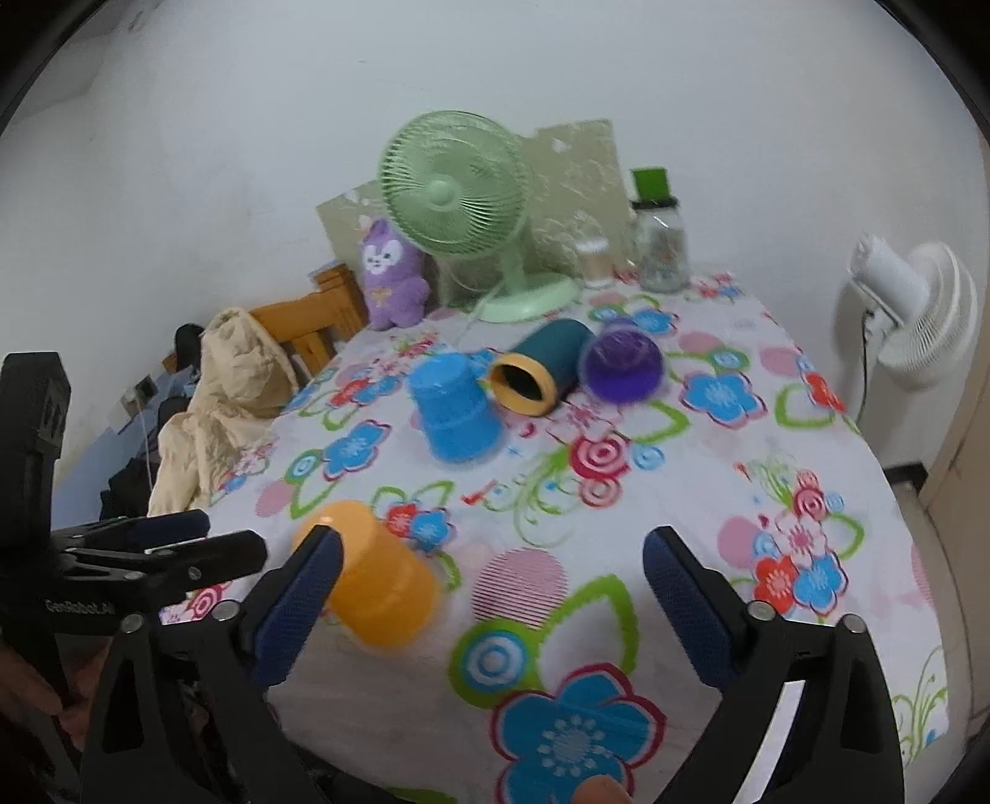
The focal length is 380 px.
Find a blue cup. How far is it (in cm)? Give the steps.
Pixel: (462, 425)
Opposite edges: (425, 361), (477, 457)
Size in the image = √((477 − 425)² + (457 − 361)²) = 109 px
Actual size ≈ 9.0 cm
Distance from the camera = focal length × actual size ÷ size in the image = 380 × 9.0 ÷ 109 = 31.4 cm
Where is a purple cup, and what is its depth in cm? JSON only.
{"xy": [620, 367], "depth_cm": 32.4}
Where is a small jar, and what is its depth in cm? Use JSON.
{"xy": [658, 230], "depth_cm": 44.7}
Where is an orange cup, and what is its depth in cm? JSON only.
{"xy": [387, 593], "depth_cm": 17.8}
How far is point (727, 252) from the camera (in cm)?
54.1
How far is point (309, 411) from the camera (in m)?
0.507
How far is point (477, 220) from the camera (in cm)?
43.4
